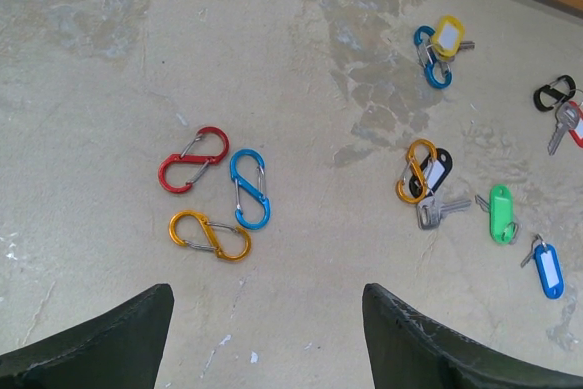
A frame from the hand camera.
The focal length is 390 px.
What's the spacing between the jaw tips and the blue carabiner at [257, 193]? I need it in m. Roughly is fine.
0.11

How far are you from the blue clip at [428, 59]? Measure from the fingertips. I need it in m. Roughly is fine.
0.25

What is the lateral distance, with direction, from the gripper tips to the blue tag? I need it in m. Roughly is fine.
right: 0.23

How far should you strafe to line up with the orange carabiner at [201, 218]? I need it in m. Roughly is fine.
left: 0.04

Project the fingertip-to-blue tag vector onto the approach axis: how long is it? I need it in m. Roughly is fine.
0.12

